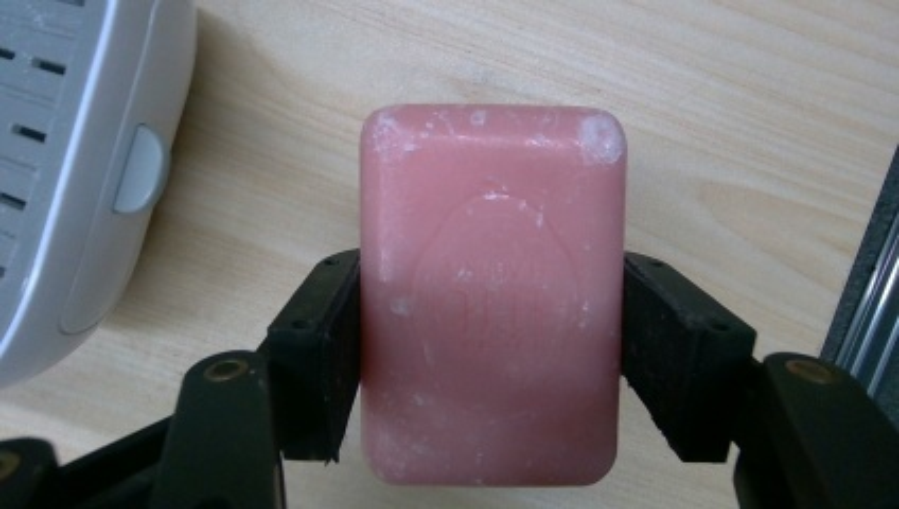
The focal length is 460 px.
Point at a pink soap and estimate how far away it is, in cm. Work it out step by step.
Location: (495, 179)
Endpoints: (363, 295), (620, 295)
Apparent size = 620 - 363 = 257 px
Physical size: about 4.6 cm
Distance from the camera = focal length * physical size / apparent size = 460 * 4.6 / 257 = 8.2 cm
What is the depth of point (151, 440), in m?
0.063
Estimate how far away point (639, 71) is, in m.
0.146
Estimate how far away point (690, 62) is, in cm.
14.7
